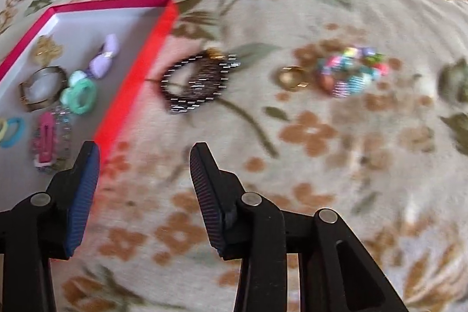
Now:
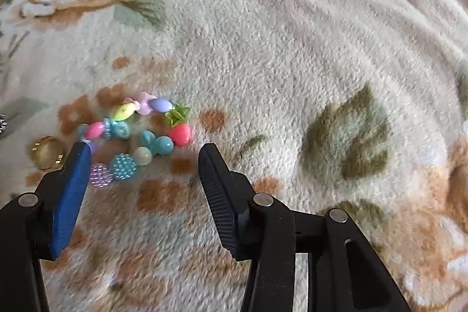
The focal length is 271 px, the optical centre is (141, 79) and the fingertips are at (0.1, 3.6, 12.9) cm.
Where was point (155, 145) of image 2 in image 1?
[371, 74]
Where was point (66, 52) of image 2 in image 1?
[285, 15]
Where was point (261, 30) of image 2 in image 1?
[408, 19]
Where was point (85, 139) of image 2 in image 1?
[328, 68]
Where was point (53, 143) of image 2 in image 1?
[294, 72]
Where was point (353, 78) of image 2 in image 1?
[457, 52]
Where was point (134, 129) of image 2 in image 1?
[354, 64]
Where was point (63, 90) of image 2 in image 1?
[292, 39]
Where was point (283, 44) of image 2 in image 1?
[421, 28]
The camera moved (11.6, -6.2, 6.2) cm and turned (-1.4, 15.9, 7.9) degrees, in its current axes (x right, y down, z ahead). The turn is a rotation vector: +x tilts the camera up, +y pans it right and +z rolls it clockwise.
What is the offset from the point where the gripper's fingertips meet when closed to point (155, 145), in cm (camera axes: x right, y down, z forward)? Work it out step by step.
Same point in image 1: (371, 74)
Lens distortion: too large to triangulate
Depth ~ 12.9 cm
Right of the camera = (x - centre x) * depth / focal length = (155 - 141) * 12.9 / 271 = 0.7 cm
Down from the camera = (y - centre y) * depth / focal length = (145 - 79) * 12.9 / 271 = 3.1 cm
Offset = (right, down, depth) - fingertips = (0.7, 3.1, 12.9) - (0.1, 3.6, 12.9) = (0.6, -0.5, 0.0) cm
Between the fingers? yes
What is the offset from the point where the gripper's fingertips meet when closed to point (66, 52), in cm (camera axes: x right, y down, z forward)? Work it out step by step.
Same point in image 1: (285, 15)
Lens distortion: too large to triangulate
Depth ~ 19.3 cm
Right of the camera ~ -5.5 cm
Down from the camera ~ -2.0 cm
Offset = (right, down, depth) - fingertips = (-5.5, -2.0, 19.3) - (0.1, 3.6, 12.9) = (-5.6, -5.6, 6.4) cm
Between the fingers? no
